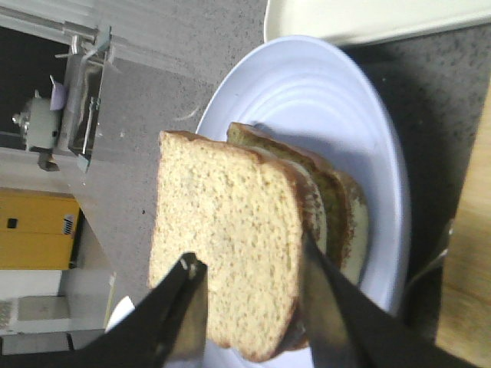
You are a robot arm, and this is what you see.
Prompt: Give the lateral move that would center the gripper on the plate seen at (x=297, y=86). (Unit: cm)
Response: Something like 2.9 centimeters right.

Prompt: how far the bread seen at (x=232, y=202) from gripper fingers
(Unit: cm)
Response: It's 7.7 centimeters.

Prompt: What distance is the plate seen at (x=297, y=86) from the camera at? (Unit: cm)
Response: About 23.4 centimeters from the camera.

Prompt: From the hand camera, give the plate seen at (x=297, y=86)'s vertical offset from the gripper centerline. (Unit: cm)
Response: 4.0 centimeters up in the wrist view.

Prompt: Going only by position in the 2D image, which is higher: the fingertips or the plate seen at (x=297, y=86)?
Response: The plate seen at (x=297, y=86) is higher in the 2D image.

